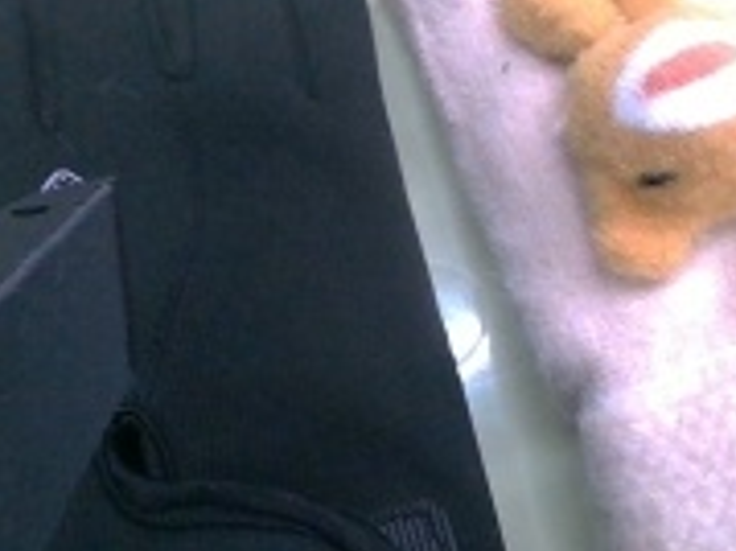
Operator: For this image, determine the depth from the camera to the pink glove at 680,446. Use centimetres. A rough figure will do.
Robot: 14 centimetres
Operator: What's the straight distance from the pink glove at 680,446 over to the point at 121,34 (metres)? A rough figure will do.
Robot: 0.13 metres
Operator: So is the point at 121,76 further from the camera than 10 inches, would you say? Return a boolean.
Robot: false
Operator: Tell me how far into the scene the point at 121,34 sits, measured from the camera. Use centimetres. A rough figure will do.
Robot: 18 centimetres
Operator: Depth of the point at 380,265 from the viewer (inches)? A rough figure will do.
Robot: 7 inches
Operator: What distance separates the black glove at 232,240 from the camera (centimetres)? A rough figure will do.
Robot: 16 centimetres
